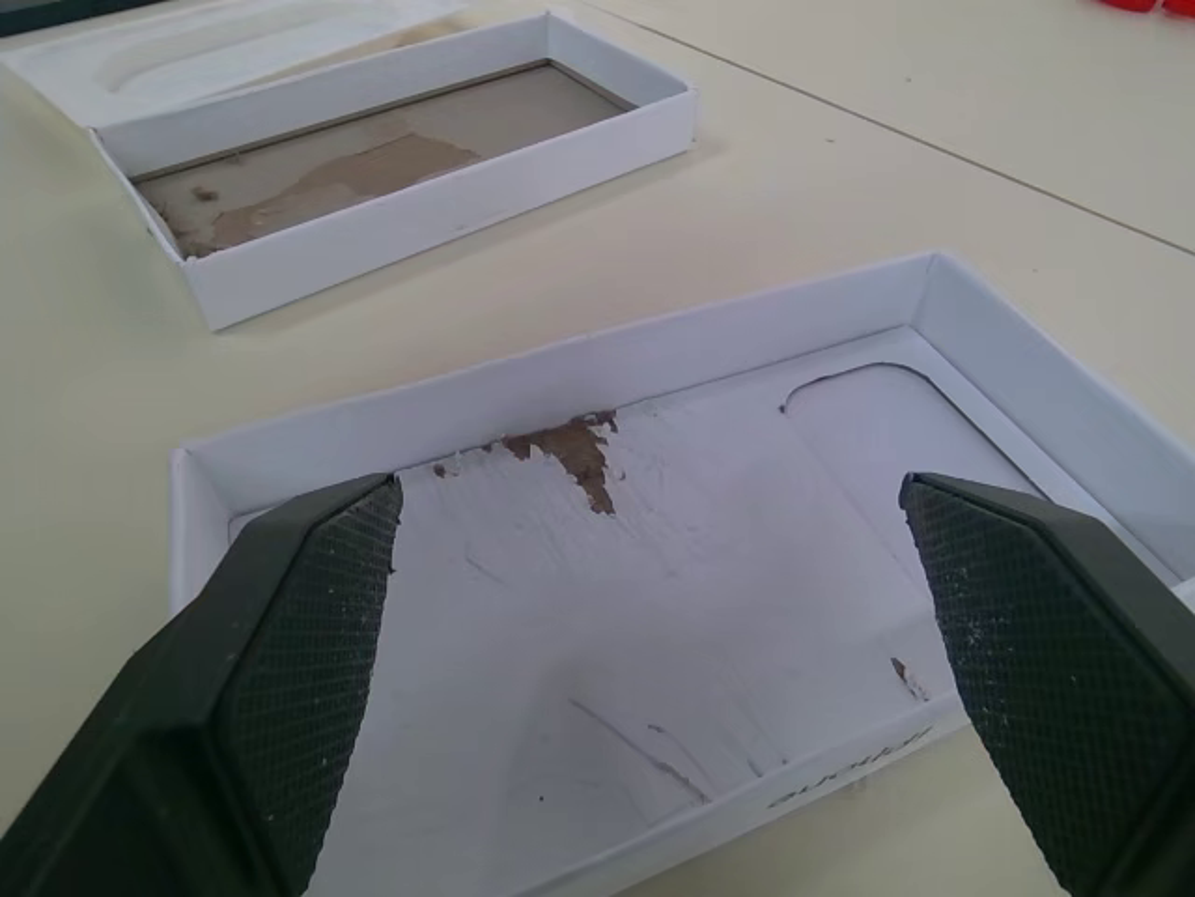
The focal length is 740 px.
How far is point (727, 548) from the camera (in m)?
0.160
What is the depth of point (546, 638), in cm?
14.6
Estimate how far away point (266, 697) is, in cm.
6.2
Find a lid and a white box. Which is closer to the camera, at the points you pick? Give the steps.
Lid: pixel (1068, 640), depth ≈ 6.8 cm
White box: pixel (607, 692), depth ≈ 13.8 cm
Depths: 6.8 < 13.8
Closer to the camera: lid
